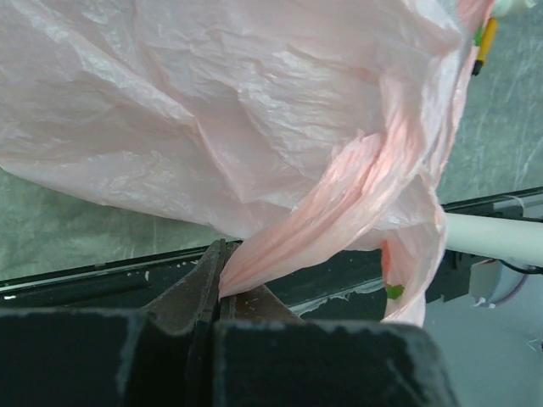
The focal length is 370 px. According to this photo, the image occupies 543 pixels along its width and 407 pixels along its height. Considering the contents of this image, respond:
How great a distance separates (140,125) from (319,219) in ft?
0.51

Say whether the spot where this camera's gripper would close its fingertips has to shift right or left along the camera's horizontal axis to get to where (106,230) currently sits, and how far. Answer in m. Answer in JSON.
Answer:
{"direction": "left", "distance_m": 0.097}

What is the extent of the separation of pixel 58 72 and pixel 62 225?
0.10 m

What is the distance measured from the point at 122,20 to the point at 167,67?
4.3 cm

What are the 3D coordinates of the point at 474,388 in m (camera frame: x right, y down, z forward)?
(0.318, 0.291, 0.593)

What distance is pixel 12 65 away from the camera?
0.19 meters

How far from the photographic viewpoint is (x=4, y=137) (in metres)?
0.20

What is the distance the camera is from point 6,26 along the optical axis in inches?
7.29

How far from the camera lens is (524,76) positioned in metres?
0.60

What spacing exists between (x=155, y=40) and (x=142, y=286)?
0.548ft

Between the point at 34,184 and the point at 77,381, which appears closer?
the point at 77,381

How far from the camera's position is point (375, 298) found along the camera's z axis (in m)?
0.42

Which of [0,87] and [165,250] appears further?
[165,250]

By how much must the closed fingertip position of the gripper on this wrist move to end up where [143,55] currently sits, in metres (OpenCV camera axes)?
(-0.060, -0.109, 0.069)

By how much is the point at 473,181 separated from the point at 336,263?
0.28 metres

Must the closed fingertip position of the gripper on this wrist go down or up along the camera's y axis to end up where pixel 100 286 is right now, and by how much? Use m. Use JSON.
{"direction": "down", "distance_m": 0.039}

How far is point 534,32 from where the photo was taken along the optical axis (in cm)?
61.3

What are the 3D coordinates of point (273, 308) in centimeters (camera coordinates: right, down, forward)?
(0.0, 2.3, 8.2)

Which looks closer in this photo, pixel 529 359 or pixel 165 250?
pixel 165 250

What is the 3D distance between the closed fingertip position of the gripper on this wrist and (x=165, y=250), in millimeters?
141

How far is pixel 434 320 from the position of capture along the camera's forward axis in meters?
0.50

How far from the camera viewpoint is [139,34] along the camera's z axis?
217 mm

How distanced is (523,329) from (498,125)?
0.38 meters

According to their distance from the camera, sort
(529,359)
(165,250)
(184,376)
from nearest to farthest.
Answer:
1. (184,376)
2. (165,250)
3. (529,359)

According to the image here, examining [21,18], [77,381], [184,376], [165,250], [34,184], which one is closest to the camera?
[77,381]

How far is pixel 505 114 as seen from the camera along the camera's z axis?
0.58 metres

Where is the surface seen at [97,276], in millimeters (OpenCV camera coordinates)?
(-121, 51, 244)
